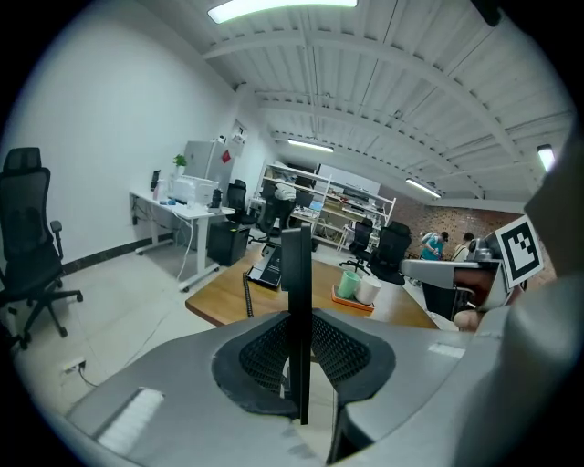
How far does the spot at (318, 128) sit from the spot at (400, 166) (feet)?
Roughly 7.6 feet.
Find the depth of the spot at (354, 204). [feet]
About 11.1 feet from the camera.
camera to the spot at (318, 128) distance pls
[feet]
Around 8.7 feet.
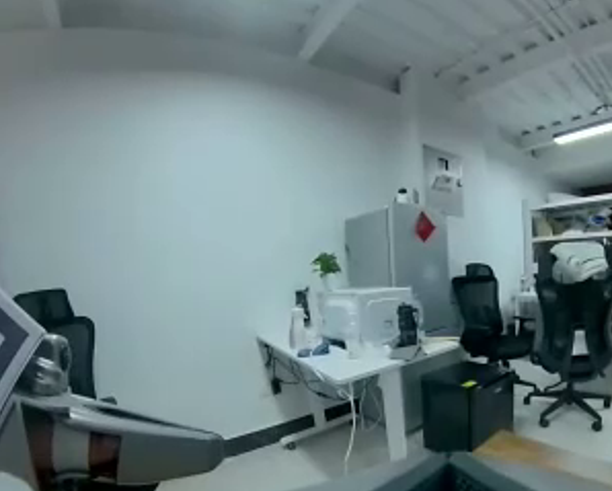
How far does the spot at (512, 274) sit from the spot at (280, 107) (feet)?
Roughly 9.1 feet.
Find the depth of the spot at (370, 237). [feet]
About 6.3 feet from the camera.
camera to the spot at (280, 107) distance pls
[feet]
Around 7.2 feet.
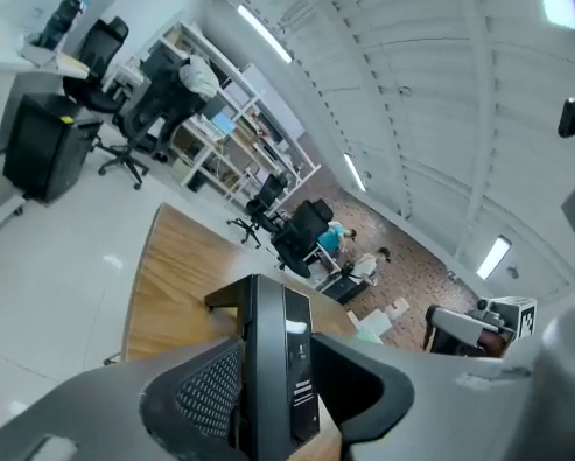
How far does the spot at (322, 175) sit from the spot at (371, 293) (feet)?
Roughly 13.2 feet.
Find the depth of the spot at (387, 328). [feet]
About 8.3 feet from the camera.
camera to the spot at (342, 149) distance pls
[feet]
Around 12.6 feet.
